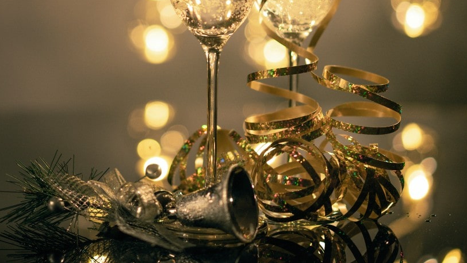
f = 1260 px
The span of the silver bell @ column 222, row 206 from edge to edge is 1.7 in.
